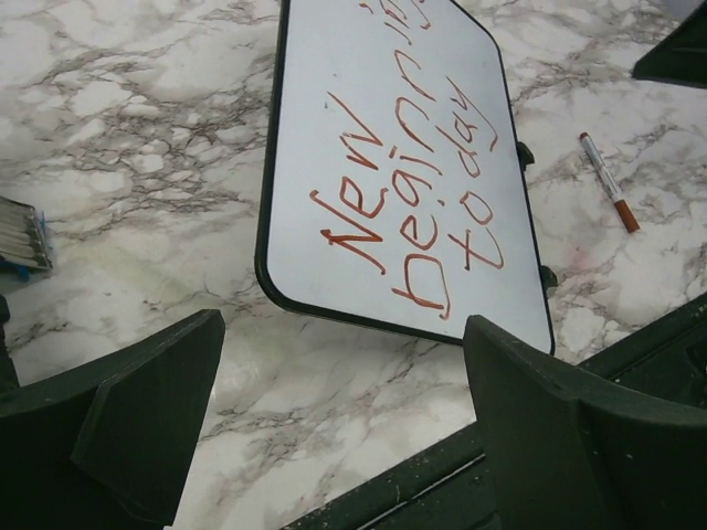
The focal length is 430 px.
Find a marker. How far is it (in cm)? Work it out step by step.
Position in the image: (614, 192)
Edge pixels: (583, 132), (635, 231)
Size in pixels = √((635 − 583)² + (231 − 132)²) = 112 px
True size ≈ 14.1 cm
Distance from the camera = focal length × true size ÷ size in pixels = 430 × 14.1 ÷ 112 = 54.1 cm
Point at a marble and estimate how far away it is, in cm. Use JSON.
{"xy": [134, 102], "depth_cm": 45.4}
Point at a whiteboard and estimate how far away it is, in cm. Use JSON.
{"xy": [396, 225], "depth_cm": 31.1}
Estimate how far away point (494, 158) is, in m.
0.441
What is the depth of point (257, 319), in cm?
39.6
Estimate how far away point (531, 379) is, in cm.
9.2
